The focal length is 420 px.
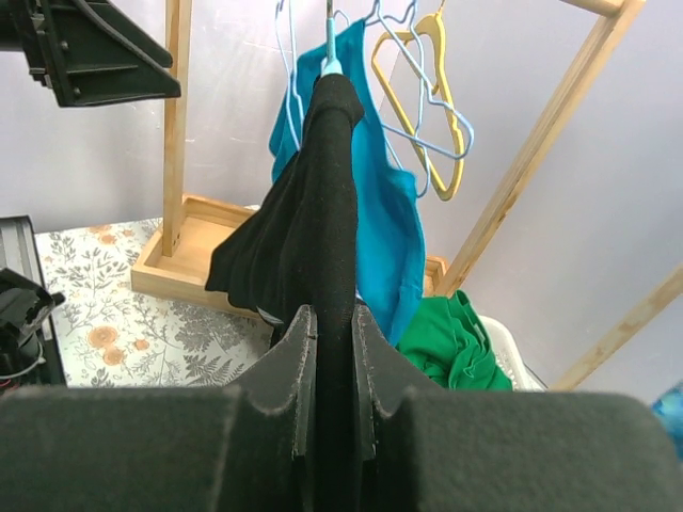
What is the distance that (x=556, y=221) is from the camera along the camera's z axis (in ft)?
2.394

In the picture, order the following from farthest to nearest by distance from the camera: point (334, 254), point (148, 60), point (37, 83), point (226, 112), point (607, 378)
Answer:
point (226, 112)
point (607, 378)
point (37, 83)
point (148, 60)
point (334, 254)

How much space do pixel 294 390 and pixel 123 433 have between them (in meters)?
0.045

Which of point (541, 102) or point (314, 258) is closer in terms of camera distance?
point (314, 258)

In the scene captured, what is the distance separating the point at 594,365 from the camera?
0.639 meters

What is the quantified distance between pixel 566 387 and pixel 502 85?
1.782 ft

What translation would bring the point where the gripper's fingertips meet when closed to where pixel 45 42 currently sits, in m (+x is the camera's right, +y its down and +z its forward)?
(-0.193, -0.163, 0.123)

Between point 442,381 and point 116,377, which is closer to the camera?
point 442,381

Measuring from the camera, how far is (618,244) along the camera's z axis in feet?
2.159

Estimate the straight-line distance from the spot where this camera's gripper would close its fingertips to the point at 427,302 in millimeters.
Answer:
433

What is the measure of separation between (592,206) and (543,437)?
0.764 metres

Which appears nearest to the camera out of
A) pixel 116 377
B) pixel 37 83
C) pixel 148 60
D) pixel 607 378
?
pixel 148 60

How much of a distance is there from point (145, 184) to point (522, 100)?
0.725 m

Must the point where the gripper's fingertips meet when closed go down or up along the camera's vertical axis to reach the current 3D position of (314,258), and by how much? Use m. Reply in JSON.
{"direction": "up", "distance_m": 0.020}

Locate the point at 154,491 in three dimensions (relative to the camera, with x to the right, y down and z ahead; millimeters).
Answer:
(-13, 16, 29)

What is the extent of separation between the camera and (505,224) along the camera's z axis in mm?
814

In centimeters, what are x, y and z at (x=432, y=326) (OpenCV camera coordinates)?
(11.3, 8.2, 52.2)

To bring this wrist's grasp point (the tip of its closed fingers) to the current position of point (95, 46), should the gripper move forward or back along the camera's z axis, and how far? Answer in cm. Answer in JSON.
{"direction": "forward", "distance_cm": 14.1}

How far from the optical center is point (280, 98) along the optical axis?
863 mm

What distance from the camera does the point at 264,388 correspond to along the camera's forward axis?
7.6cm

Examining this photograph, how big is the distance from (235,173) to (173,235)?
0.804 feet

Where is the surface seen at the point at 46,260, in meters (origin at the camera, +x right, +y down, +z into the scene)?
(-0.489, 0.000, 0.686)

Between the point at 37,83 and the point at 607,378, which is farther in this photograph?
the point at 607,378

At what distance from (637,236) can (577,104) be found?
0.236 m

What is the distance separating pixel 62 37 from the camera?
0.278 meters

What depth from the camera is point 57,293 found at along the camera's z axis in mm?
579

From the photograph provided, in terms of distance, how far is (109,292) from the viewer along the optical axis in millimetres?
674
